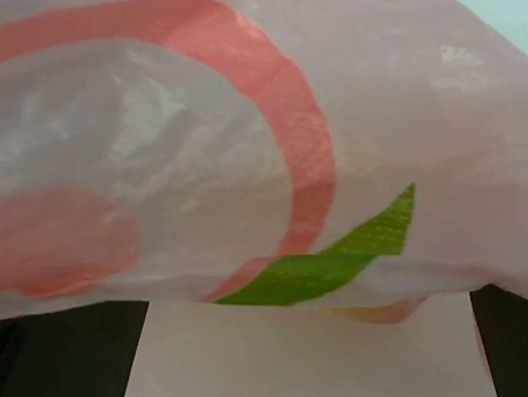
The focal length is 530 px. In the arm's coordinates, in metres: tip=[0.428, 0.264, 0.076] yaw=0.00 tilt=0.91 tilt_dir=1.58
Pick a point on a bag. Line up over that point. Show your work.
Bag: pixel (141, 106)
Spot straight below the gripper: (299, 238)
Offset right in the picture: about -0.021 m
Offset up in the picture: about 0.024 m
Picture right, in the arm's axes = (cos(yaw), sin(yaw)) = (cos(0.00), sin(0.00)) = (1.000, 0.000)
Picture up, in the arm's axes = (-sin(yaw), cos(yaw)) = (0.000, 1.000)
Move = offset right * picture right + offset up * picture up = -0.021 * (1.000, 0.000) + 0.024 * (0.000, 1.000) = (-0.021, 0.024) m
Target = tip + move = (0.428, 0.264) + (-0.021, 0.024) = (0.407, 0.288) m
Length of the move = sqrt((-0.021)^2 + 0.024^2) = 0.032 m
Lined up already (within 0.02 m)? 0.032 >= 0.02, so no
